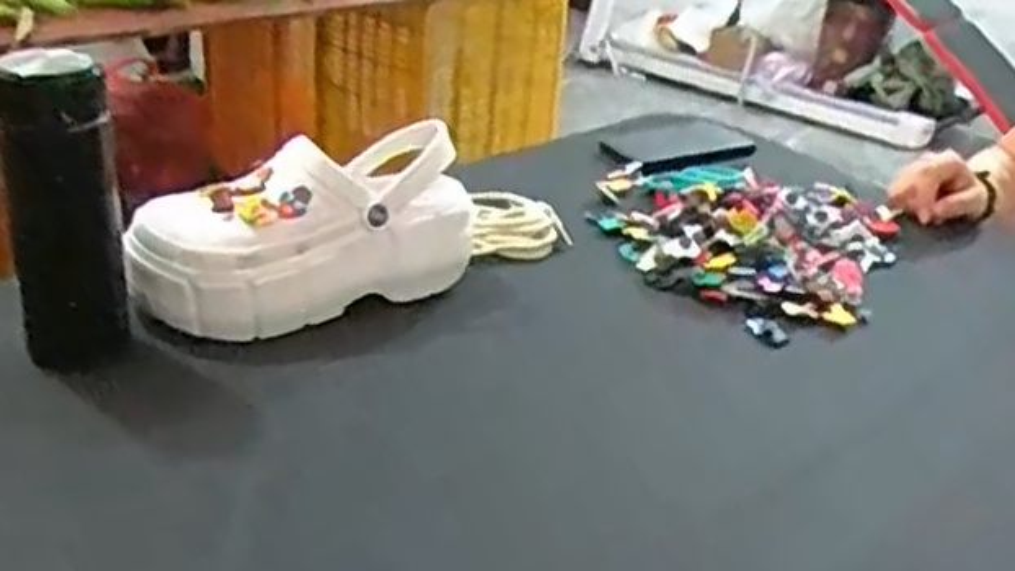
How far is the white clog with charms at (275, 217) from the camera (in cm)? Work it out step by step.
Opposite edges: (126, 277), (467, 190)
Actual size ≈ 25.2 cm
Size in the image = √((467 − 126)² + (277 − 190)²) = 352 px
Focal length ≈ 1080 px
Depth = focal length × actual size ÷ size in the image = 1080 × 25.2 ÷ 352 = 77.3 cm
